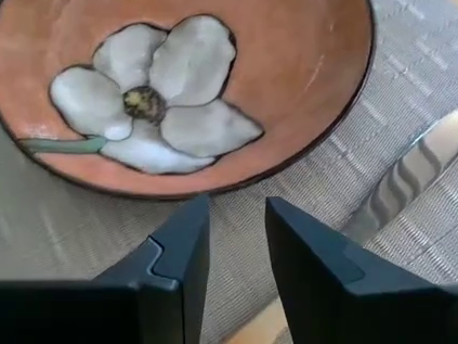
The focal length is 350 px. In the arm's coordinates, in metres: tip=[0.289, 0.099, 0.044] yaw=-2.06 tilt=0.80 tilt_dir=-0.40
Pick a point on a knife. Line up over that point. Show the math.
Knife: pixel (415, 170)
Going straight down, the gripper lands at: (241, 244)
Gap right in the image ≈ 0.088 m
Gap up in the image ≈ 0.035 m
Image right, in the arm's axes = (cos(yaw), sin(yaw)) = (cos(-2.06), sin(-2.06)) = (-0.470, -0.883)
Image up, in the arm's axes = (-sin(yaw), cos(yaw)) = (0.883, -0.470)
Move = gap right × image right + gap up × image up = 0.088 × (-0.470, -0.883) + 0.035 × (0.883, -0.470) = (-0.010, -0.094) m
Target = tip + move = (0.289, 0.099) + (-0.010, -0.094) = (0.279, 0.005) m
Length of the move = √((-0.010)² + (-0.094)²) = 0.095 m
Lined up to begin with (within 0.02 m)? 0.095 ≥ 0.02, so no
